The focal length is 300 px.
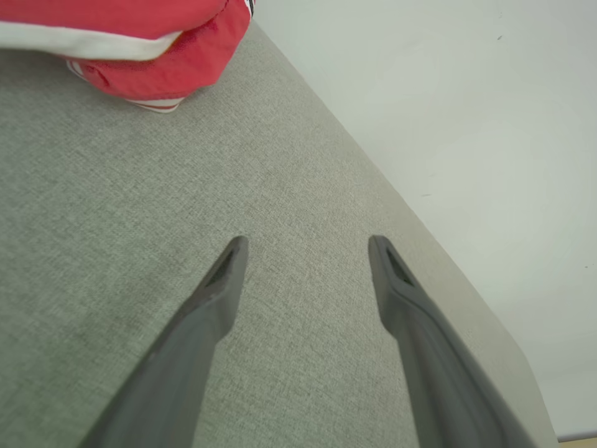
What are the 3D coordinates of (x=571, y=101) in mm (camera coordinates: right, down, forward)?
(459, -208, 482)

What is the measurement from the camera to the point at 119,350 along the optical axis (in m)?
0.108

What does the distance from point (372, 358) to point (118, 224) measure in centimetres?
16.9

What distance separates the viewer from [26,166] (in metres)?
0.110

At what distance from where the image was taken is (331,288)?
0.643ft

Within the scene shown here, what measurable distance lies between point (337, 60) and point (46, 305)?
0.540 m

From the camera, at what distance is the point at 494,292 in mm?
701

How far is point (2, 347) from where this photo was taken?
8.8cm

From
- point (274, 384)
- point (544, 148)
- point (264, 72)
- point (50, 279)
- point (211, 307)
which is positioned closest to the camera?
point (211, 307)

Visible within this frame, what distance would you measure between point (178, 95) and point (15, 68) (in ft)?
0.214

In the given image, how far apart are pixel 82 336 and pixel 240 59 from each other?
0.774ft

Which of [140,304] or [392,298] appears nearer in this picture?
[392,298]

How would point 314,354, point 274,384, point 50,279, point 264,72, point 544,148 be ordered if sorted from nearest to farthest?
point 50,279 < point 274,384 < point 314,354 < point 264,72 < point 544,148

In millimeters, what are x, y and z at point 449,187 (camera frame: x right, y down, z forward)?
(305, -73, 600)

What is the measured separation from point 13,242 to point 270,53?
299mm

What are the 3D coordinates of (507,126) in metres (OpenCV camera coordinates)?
(0.370, -0.173, 0.523)

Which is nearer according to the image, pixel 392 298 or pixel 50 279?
pixel 392 298

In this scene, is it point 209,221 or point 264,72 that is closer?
point 209,221

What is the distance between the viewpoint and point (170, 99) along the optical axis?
15.6cm

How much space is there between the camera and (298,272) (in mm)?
181

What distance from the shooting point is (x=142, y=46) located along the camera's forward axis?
12.4 cm

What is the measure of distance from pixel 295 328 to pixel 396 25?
0.512m

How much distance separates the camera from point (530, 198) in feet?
1.888
